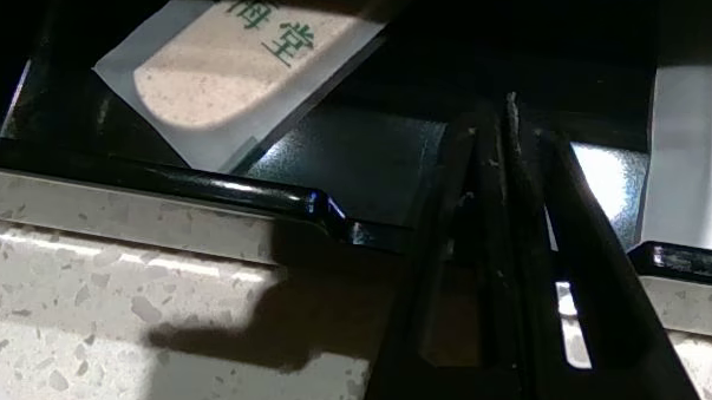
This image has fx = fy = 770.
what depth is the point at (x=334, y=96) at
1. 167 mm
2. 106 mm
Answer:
1
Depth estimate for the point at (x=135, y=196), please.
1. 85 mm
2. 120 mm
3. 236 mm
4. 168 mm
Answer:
2
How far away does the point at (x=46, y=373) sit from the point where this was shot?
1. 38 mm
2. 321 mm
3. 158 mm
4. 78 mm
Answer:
3
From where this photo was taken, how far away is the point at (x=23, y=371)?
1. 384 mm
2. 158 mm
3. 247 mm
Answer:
2
